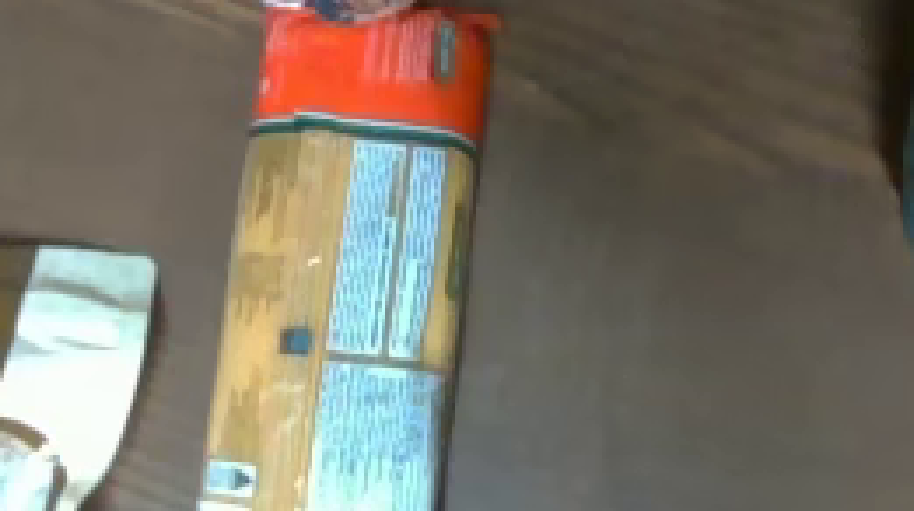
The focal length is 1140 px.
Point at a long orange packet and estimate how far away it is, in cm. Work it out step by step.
Position in the image: (348, 267)
Opposite edges: (213, 409), (442, 436)
Apparent span = sqrt((442 - 213)^2 + (436 - 409)^2) = 231 px
Actual span: about 8.0 cm
Distance = focal length * actual span / apparent span = 1140 * 8.0 / 231 = 39.5 cm
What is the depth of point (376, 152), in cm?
39.7
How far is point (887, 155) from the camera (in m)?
0.42
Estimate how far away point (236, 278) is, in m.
0.41
